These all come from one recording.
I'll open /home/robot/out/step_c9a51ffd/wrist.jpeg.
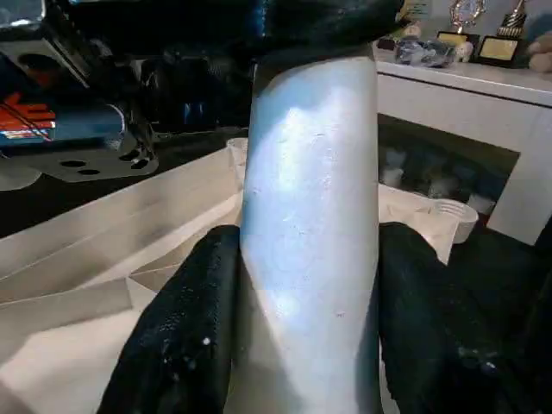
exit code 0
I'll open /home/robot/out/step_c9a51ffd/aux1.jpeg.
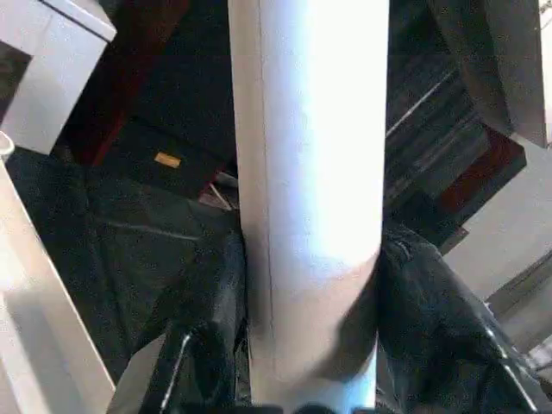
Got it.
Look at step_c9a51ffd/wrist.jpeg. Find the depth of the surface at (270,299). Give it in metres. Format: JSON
{"value_m": 0.083}
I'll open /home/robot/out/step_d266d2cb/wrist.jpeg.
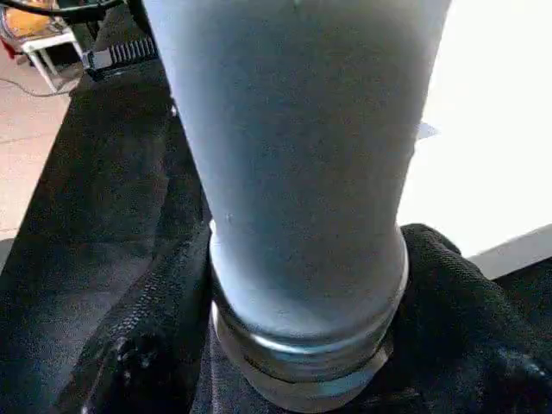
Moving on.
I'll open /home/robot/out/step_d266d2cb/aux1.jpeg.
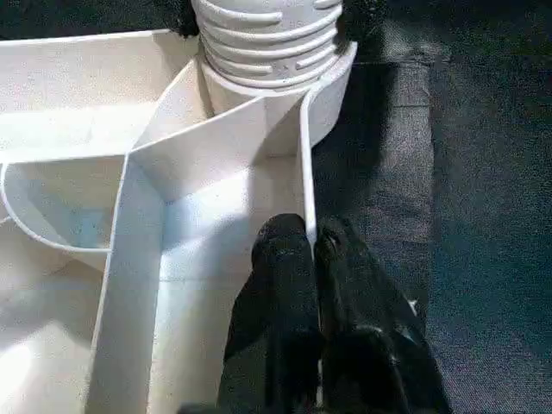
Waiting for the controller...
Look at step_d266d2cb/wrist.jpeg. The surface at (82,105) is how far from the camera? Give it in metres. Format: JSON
{"value_m": 0.267}
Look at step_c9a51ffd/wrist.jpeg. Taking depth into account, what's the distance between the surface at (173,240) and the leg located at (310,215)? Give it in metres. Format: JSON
{"value_m": 0.328}
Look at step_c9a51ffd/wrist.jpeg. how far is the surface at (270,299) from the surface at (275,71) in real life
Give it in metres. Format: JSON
{"value_m": 0.064}
